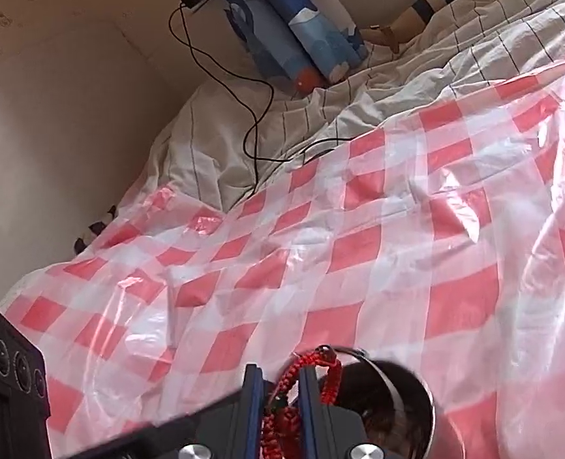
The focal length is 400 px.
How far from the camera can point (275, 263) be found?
0.455 meters

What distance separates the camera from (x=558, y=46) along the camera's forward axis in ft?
1.344

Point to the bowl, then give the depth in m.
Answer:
[415, 398], 0.168 m

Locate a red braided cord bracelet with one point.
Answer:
(288,421)

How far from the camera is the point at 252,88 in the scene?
2.874 feet

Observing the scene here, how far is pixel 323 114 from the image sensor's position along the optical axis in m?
0.770

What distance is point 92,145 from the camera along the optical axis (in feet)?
3.098

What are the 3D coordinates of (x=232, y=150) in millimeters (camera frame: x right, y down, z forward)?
(-100, -161, 800)

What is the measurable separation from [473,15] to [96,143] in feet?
3.012

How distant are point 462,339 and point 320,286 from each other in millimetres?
169

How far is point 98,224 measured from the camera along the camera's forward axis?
855 millimetres

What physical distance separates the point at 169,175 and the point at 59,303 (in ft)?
1.147

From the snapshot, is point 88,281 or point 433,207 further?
point 88,281

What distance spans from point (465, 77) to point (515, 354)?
48.2 cm

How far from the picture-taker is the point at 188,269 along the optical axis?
0.588 m

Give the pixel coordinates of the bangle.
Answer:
(379, 365)

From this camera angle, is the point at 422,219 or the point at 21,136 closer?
the point at 422,219

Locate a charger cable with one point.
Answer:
(244, 98)

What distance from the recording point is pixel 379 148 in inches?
20.67

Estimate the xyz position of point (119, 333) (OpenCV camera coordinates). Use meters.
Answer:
(-0.205, 0.127, 0.462)

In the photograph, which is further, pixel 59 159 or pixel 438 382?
pixel 59 159
